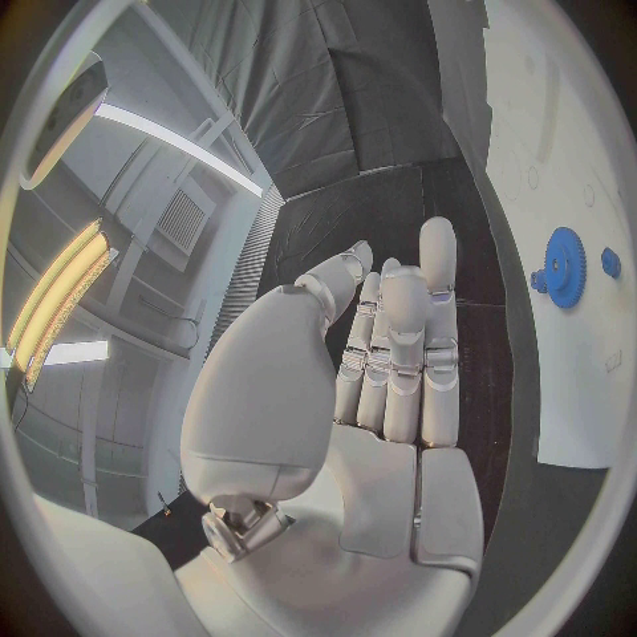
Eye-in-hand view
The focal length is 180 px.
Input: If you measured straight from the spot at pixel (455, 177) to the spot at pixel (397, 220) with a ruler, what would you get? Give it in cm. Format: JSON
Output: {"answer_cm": 43.1}
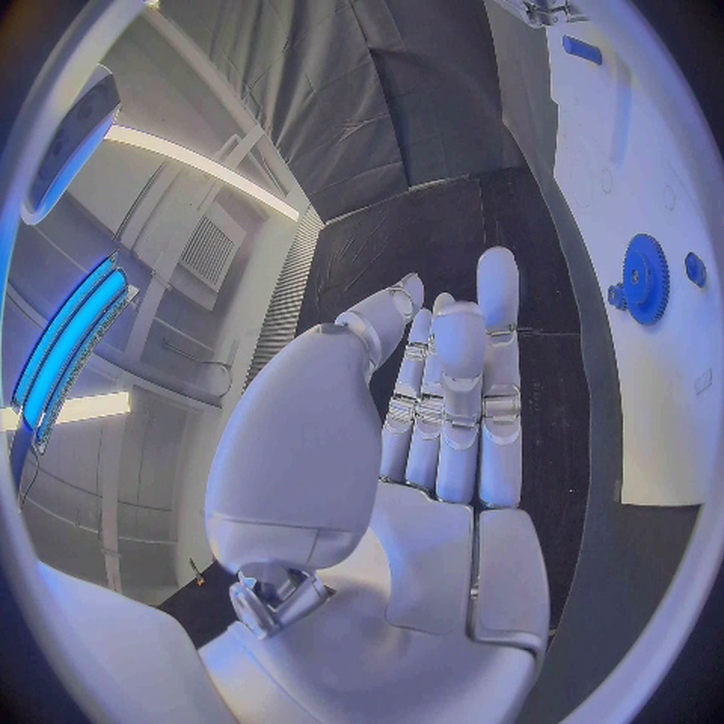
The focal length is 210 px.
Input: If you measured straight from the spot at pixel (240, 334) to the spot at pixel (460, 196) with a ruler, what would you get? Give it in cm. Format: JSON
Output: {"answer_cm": 167.3}
